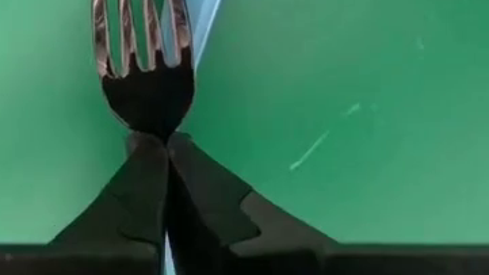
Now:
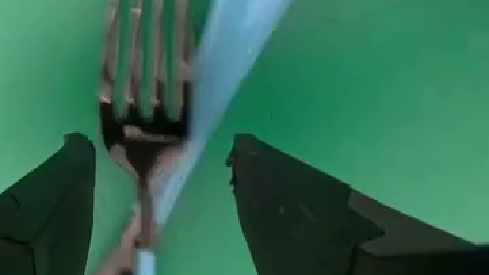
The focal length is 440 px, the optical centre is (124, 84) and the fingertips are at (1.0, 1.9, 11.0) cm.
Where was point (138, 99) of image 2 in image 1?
[137, 54]
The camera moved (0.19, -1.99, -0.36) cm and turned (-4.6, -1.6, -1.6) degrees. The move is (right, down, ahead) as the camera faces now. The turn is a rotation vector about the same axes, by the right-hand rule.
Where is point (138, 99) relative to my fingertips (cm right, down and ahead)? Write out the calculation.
Same point in image 1: (137, 54)
Lens distortion: small
Corrected for the turn = (137, 54) rotated by (4.6, 1.6, 1.6) degrees = (151, 19)
Parallax in y = 19 - 99 = -80 px
Pixels from centre = 19 - 84 = -65 px
Depth = (focal length × move down - pixels from centre × move ahead) / parallax = (440 × (-1.99) - (-65) × (-0.36)) / (-80) = (-875.6 - 23.4) / (-80) = -899 / (-80) = 11.2 cm
Right of the camera = (x - centre x) × depth / focal length = (138 - 124) × 11.2 / 440 = 0.4 cm
Down from the camera = (y - centre y) × depth / focal length = (99 - 84) × 11.2 / 440 = 0.4 cm
Offset = (right, down, depth) - fingertips = (0.4, 0.4, 11.2) - (1.0, 1.9, 11.0) = (-0.6, -1.5, 0.2) cm
Between the fingers? maybe
